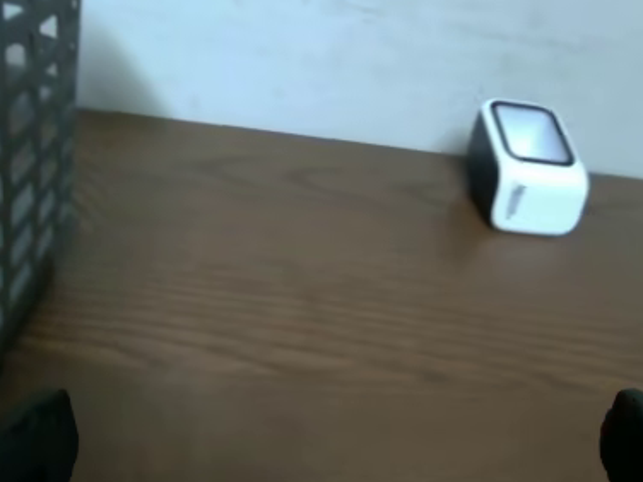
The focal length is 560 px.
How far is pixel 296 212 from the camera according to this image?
0.479m

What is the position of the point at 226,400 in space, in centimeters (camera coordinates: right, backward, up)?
(-5.1, -30.6, -8.7)

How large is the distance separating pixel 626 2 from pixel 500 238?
0.957ft

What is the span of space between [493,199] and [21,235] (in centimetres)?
37.0

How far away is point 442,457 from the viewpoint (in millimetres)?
297

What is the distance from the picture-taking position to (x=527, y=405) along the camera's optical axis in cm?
33.8

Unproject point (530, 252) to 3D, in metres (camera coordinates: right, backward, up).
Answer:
(0.187, -0.490, -0.010)

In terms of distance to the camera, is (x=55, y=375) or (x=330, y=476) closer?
(x=330, y=476)

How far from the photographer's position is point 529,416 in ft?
1.087

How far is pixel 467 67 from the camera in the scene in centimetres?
58.2

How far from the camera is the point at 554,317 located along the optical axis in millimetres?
416

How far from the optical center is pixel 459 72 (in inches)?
22.99

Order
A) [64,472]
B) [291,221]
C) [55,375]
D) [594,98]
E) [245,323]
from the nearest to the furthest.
[64,472] → [55,375] → [245,323] → [291,221] → [594,98]

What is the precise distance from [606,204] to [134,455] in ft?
1.780

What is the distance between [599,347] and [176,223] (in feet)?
1.076

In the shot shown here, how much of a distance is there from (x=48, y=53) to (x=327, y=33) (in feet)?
1.098

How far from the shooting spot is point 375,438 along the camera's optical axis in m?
0.301

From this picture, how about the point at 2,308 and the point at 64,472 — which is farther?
the point at 2,308

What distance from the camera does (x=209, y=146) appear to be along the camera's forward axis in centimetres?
55.3

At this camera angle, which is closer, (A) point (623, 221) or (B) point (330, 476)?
(B) point (330, 476)

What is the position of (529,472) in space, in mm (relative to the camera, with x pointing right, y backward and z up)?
(112, -298, -125)

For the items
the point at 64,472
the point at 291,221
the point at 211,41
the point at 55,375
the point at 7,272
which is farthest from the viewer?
the point at 211,41
